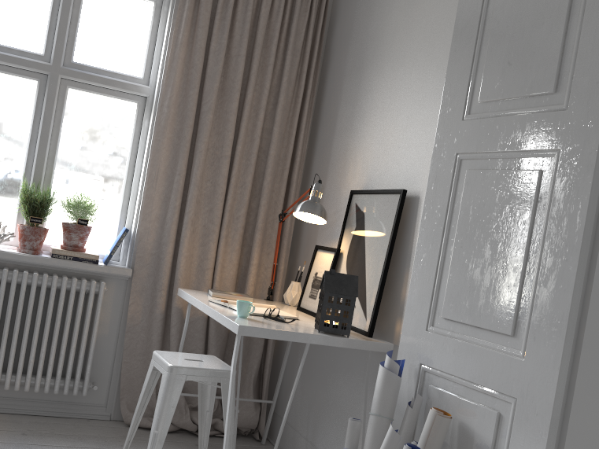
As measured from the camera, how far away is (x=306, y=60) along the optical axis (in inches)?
153

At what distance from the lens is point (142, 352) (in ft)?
12.0

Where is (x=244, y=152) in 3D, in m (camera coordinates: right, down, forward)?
(-0.30, -0.39, 3.82)

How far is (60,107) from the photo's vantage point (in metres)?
3.64

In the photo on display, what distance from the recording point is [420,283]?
2.42 m

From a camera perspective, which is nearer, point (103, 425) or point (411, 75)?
point (411, 75)

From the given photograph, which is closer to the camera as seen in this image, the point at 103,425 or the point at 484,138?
the point at 484,138

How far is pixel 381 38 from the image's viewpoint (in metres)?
3.40

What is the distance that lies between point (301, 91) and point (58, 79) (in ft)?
4.24

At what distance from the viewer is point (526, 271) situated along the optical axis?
2052 mm

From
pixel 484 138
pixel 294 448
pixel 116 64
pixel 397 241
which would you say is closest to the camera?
pixel 484 138

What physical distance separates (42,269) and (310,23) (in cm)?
197

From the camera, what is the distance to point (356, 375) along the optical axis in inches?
120

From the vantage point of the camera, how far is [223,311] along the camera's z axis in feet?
9.25

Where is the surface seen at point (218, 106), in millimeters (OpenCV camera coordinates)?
(-437, -635, 3762)

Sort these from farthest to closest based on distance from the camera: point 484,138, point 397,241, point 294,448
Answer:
point 294,448 → point 397,241 → point 484,138

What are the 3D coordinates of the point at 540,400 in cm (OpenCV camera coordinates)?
(66, 48, 193)

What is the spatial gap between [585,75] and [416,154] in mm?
972

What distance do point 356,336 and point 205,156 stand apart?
1406 mm

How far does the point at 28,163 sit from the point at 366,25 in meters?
1.88

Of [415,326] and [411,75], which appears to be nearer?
[415,326]

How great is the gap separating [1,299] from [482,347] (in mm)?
2356

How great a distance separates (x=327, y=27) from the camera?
4069 millimetres
